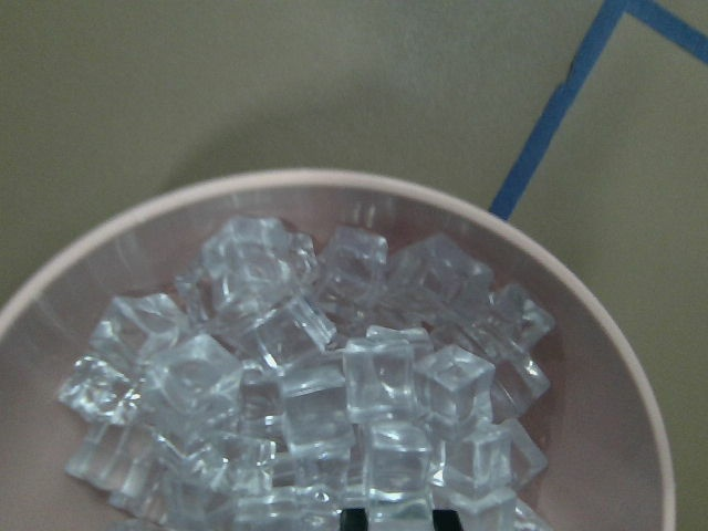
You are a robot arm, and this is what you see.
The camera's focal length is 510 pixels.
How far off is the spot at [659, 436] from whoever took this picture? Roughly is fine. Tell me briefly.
I'd say 5 in.
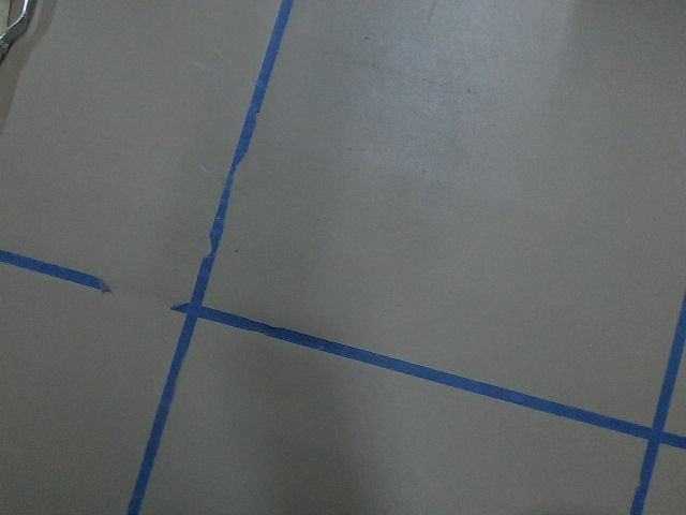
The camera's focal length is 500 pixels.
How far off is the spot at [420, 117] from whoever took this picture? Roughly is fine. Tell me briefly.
I'd say 17 in.
